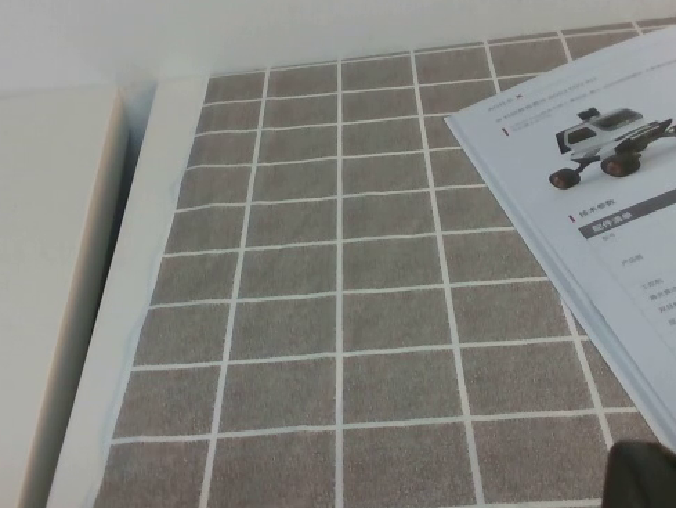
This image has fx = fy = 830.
Estimate the distance from the camera to point <373, 309>. In inches, please. Round it.
~15 in.

Estimate the distance from the camera to point <250, 373>. In inches, please. Round it.
~14 in.

Estimate the distance from the camera to point <422, 305>. In inches, please. Round it.
~15 in.

Estimate the distance from the camera to point <310, 320>. In inches, please. Round it.
~15 in.

